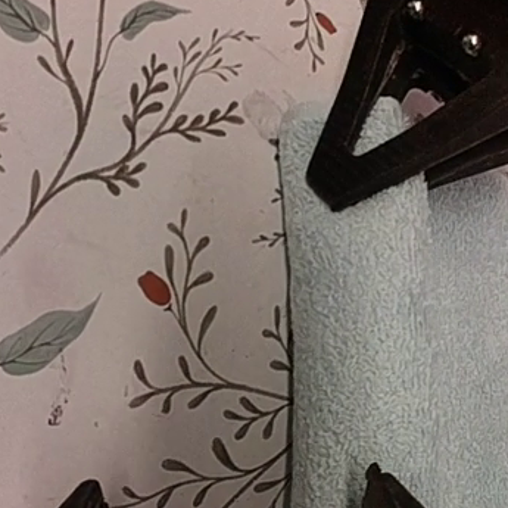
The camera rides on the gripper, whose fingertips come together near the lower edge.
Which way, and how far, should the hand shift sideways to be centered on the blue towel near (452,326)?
My estimate is 8.4 cm right.
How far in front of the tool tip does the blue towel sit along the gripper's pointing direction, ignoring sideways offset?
Estimated 8.5 cm.
